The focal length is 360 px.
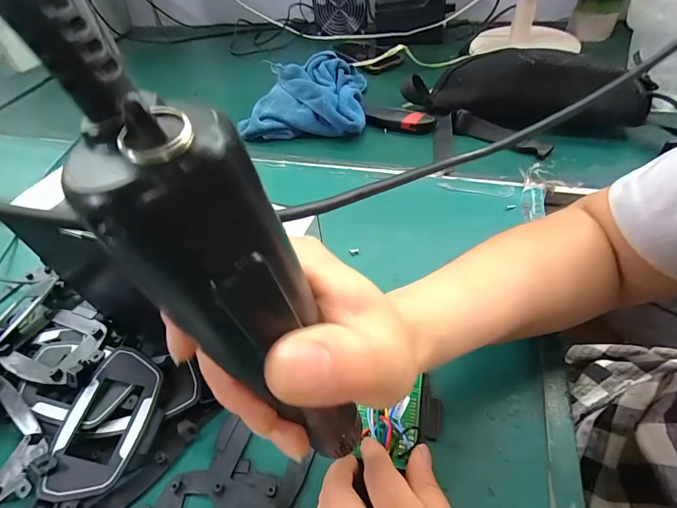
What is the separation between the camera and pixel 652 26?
20.47 inches

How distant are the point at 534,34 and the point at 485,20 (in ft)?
0.345

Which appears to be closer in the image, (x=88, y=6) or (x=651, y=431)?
(x=651, y=431)

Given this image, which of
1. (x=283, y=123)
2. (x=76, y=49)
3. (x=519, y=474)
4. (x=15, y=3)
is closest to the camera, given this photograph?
(x=519, y=474)

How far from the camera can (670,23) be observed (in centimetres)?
50.9

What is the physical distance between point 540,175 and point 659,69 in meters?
0.301

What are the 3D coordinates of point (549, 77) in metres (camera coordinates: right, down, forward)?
(0.287, -0.240, 0.486)

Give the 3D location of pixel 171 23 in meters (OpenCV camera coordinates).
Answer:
(-0.483, -0.668, 1.035)

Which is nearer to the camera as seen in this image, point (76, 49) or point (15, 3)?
point (15, 3)

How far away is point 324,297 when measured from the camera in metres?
0.133

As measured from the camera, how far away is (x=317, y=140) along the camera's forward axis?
0.551 m

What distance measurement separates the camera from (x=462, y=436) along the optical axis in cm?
25.7

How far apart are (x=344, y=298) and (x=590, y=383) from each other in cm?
43.3

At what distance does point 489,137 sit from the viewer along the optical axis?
0.526 meters

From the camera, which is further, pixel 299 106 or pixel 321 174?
pixel 299 106

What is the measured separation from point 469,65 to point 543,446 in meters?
0.490

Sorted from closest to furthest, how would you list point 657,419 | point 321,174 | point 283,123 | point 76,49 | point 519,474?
point 519,474 → point 657,419 → point 321,174 → point 283,123 → point 76,49

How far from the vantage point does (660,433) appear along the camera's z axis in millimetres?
265

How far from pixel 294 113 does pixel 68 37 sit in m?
0.711

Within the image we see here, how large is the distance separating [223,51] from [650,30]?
2.674 ft

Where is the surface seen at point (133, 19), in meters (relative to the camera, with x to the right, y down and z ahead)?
(-0.587, -0.669, 1.021)

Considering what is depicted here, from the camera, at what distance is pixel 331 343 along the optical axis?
0.098 meters

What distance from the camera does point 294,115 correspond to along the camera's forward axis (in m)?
0.553
